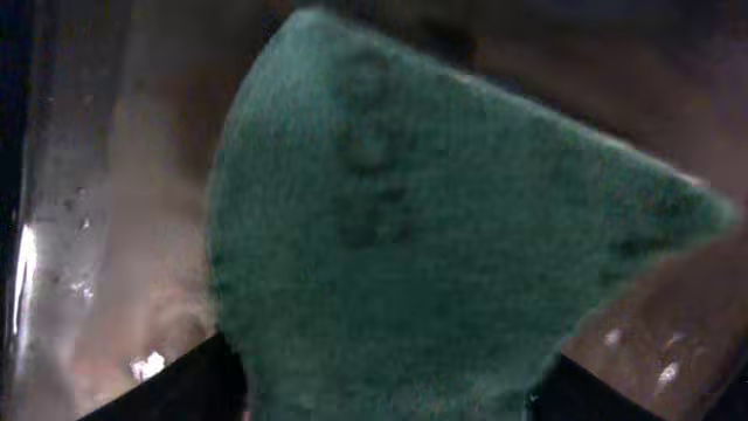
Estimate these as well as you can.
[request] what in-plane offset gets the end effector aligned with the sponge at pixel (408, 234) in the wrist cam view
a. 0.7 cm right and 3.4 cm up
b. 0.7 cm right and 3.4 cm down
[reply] a
